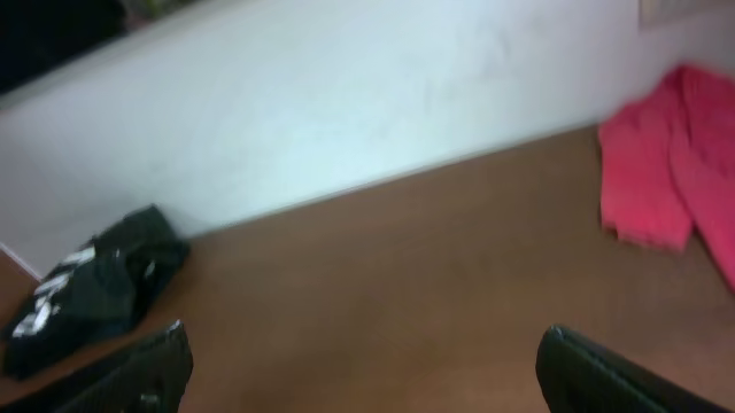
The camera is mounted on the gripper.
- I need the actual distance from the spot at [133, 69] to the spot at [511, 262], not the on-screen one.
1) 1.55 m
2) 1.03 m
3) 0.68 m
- 3
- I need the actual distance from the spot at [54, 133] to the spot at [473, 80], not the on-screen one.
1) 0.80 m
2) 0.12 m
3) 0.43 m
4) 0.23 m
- 1
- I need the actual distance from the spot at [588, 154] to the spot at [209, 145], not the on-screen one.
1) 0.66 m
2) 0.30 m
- 1
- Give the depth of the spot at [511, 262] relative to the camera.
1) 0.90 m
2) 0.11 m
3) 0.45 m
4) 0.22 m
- 3
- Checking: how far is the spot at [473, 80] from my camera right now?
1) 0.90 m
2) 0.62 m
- 2
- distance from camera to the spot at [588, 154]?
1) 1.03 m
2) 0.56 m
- 2
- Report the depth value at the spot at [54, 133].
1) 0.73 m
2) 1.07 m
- 1
